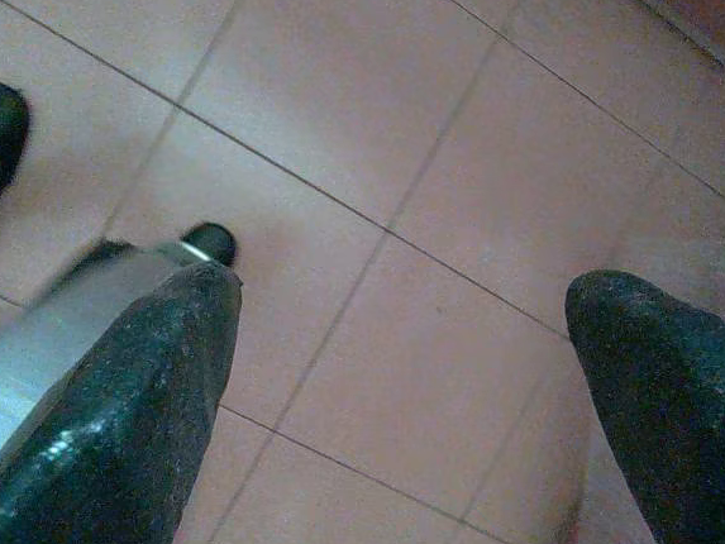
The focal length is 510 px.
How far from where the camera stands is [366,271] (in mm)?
639

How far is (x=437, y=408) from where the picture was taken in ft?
2.235

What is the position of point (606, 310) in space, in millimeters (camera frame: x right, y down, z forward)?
(41, 6, 86)

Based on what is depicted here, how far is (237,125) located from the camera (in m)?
0.587

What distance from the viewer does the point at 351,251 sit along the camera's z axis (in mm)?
632

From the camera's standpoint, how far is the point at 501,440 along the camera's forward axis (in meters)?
0.706

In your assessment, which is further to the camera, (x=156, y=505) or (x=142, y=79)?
(x=142, y=79)

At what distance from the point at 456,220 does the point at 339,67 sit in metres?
0.235

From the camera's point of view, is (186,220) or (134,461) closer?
(134,461)

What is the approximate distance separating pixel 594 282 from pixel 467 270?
578mm

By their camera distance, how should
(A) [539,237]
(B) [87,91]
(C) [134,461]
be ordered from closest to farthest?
(C) [134,461] < (B) [87,91] < (A) [539,237]

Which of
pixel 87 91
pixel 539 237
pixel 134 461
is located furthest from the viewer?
pixel 539 237

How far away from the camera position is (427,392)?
67.6cm

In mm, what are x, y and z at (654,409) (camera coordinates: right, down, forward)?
(41, 19, 73)

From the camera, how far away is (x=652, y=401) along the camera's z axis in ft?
0.240

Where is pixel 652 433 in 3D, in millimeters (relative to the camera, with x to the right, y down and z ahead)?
(41, 23, 74)

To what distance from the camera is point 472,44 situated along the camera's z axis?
0.627 metres

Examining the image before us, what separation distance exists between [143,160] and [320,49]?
9.48 inches

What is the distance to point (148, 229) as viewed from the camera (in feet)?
1.904

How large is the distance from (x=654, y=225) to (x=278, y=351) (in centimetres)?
53.3

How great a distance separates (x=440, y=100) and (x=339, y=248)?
8.73 inches

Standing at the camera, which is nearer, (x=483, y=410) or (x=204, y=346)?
(x=204, y=346)

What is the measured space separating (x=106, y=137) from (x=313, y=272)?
0.279m
